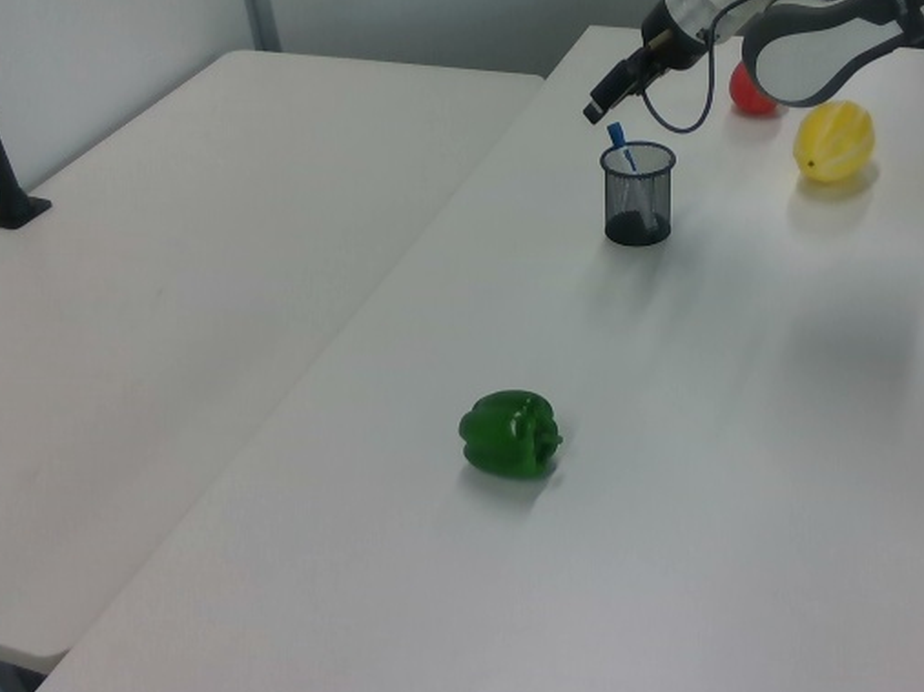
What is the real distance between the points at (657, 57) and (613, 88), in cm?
5.6
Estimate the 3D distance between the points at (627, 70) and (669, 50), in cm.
4.8
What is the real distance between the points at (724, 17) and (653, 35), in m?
0.089
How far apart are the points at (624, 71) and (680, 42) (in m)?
0.066
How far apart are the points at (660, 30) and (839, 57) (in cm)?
22.7
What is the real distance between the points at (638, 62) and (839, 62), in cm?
25.6
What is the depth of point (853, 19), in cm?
97.7
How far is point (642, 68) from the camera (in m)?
1.202
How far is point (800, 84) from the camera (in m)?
1.024
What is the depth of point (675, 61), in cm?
118.1
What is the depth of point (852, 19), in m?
0.977
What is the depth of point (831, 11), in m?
0.989
